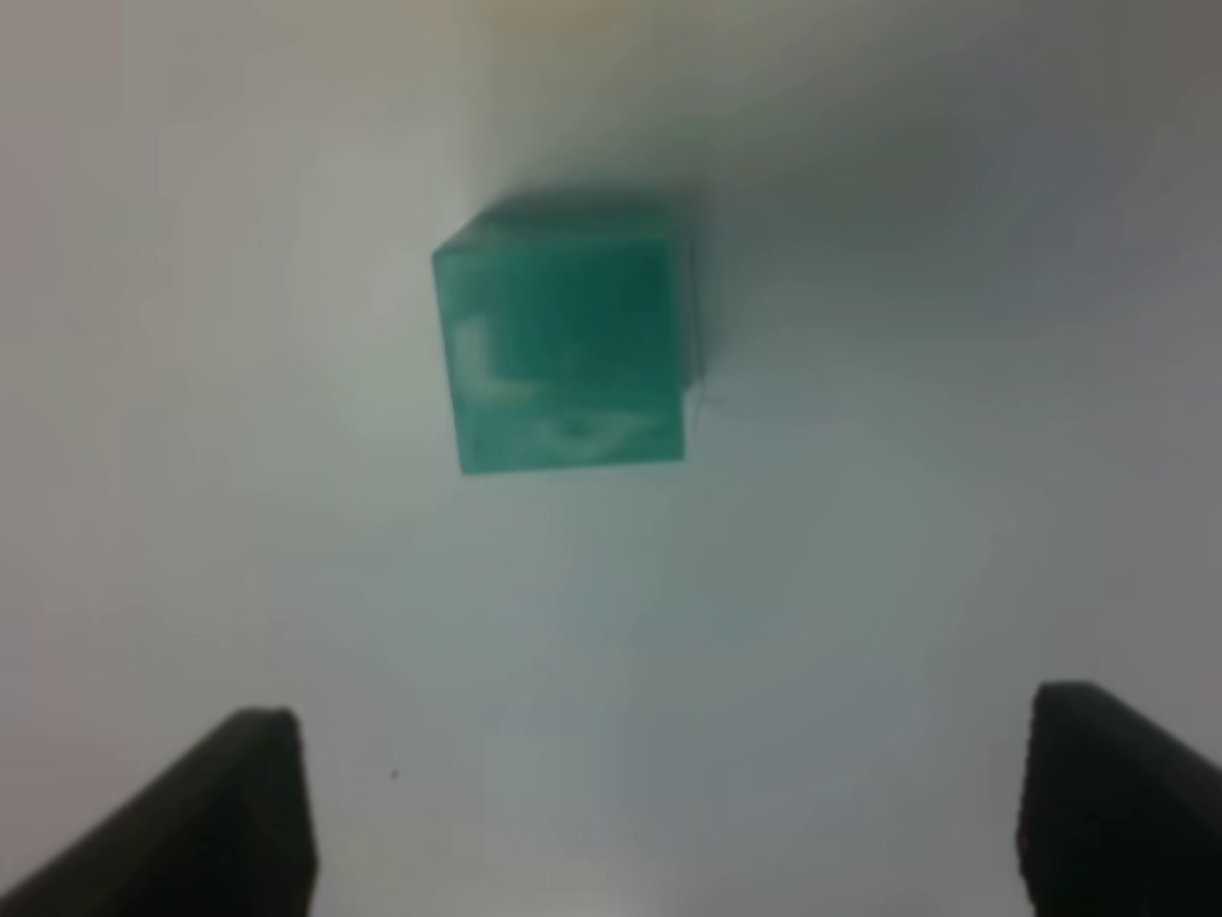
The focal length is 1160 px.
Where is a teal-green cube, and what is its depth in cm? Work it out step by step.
Pixel: (558, 295)
Edges: (446, 343), (682, 328)
Apparent size = √((682 - 446)² + (343 - 328)²) = 236 px
Physical size ≈ 4.0 cm
Distance from the camera = focal length × physical size / apparent size = 1160 × 4.0 / 236 = 19.7 cm
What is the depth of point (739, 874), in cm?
27.0
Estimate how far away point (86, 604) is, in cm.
25.5
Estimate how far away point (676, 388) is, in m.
0.20
